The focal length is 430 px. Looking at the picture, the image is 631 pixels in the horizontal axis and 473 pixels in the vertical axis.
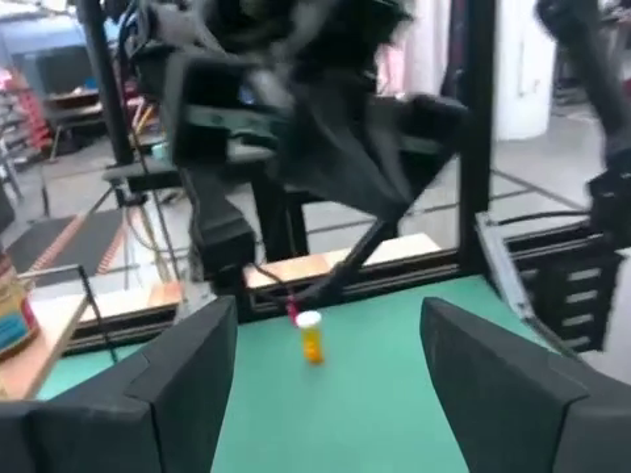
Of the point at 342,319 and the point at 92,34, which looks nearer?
the point at 342,319

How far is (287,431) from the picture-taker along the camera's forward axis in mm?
430

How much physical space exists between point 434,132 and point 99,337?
54.1 centimetres

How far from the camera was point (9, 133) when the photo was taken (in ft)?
12.392

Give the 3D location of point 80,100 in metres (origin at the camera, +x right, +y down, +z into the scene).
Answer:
(-2.340, -1.357, 4.106)

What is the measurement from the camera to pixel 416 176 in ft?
0.945

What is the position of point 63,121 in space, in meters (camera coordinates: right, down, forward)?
(-2.473, -1.131, 4.034)

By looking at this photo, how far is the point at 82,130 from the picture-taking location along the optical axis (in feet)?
13.620

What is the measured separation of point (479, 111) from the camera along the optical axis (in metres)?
0.550

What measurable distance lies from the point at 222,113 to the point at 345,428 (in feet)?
1.126

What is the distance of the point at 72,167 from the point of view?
4.160 metres

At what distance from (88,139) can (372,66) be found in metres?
4.672

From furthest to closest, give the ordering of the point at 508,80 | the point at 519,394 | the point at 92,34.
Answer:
the point at 508,80 > the point at 92,34 > the point at 519,394

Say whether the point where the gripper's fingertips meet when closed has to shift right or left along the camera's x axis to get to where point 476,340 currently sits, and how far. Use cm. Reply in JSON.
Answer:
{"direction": "right", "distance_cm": 2.6}

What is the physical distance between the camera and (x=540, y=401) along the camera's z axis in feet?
0.211

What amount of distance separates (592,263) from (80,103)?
15.132 feet

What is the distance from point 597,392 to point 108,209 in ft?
12.781

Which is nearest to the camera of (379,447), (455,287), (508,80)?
(379,447)

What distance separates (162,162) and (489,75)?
0.727 m

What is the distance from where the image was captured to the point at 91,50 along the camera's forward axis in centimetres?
91.2

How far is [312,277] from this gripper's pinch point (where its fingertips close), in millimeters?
562

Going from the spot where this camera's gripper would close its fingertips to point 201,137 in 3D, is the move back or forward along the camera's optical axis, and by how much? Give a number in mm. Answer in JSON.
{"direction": "forward", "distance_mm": 111}

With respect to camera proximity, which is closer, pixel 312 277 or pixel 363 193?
pixel 363 193

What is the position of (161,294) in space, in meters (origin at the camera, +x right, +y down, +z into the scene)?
(-0.251, 0.095, 0.678)

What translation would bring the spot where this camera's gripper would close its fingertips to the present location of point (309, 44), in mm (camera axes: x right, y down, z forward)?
(-7, -123, 119)

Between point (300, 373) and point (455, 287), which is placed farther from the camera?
point (455, 287)

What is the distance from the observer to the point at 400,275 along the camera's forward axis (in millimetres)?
652
